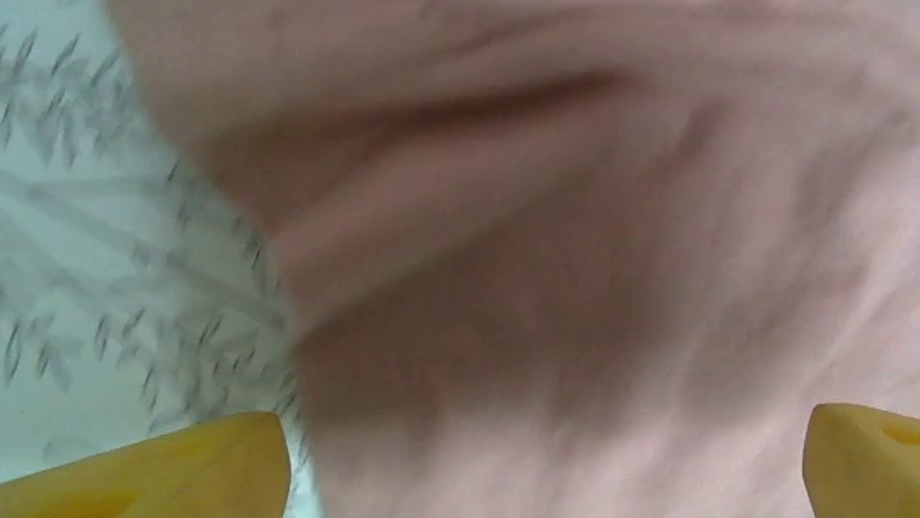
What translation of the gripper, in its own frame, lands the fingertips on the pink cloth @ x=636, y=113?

0.6 in to the right; 1.3 in up; 1.6 in forward

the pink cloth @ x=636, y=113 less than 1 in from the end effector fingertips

nope

